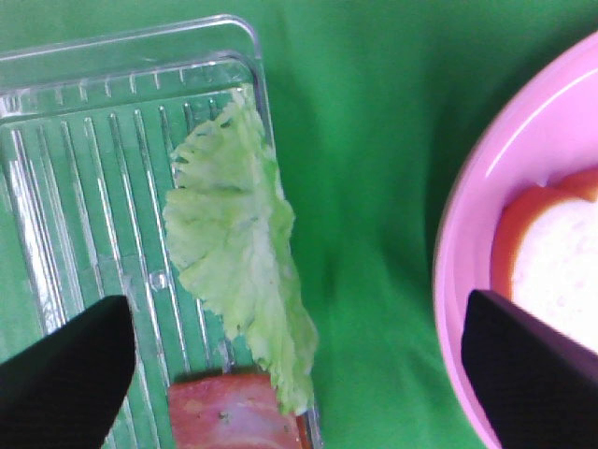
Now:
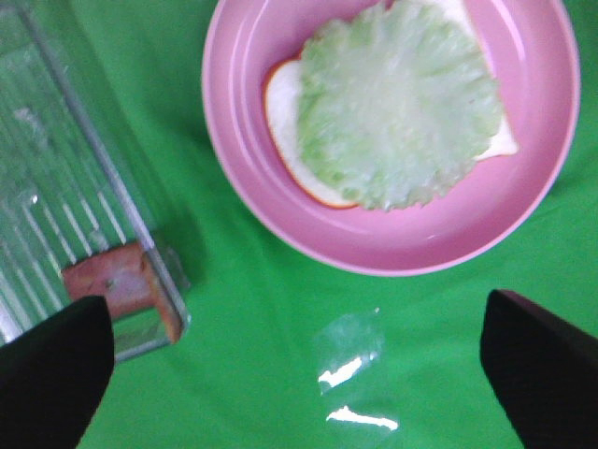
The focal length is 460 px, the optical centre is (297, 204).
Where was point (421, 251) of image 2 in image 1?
out of view
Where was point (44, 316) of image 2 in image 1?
[130, 427]
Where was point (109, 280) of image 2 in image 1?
[224, 411]
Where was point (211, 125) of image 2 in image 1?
[442, 275]
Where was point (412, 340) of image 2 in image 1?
out of view
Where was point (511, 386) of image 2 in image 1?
on the gripper
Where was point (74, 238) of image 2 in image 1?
[196, 344]
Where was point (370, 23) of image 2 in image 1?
out of view
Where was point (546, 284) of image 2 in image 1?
out of view
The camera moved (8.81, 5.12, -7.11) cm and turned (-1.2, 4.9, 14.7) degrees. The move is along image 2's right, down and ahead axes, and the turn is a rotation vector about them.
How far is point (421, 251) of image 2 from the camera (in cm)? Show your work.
Match in image 1: out of view, so can't triangulate
Depth by eye ≈ 27.7 cm
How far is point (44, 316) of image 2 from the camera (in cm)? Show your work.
Match in image 1: (130, 427)
Lens distortion: small
Without the rotation = (130, 427) rotated by (1.2, -4.9, -14.7) degrees = (150, 462)
Parallax in y = 462 - 316 = 146 px
Pixels from centre = 462 - 204 = 258 px
Depth = (focal length * move down - pixels from centre * move ahead) / parallax = (460 * 5.12 - 258 * (-7.11)) / 146 = (2355.2 - (-1834.38)) / 146 = 4189.58 / 146 = 28.7 cm
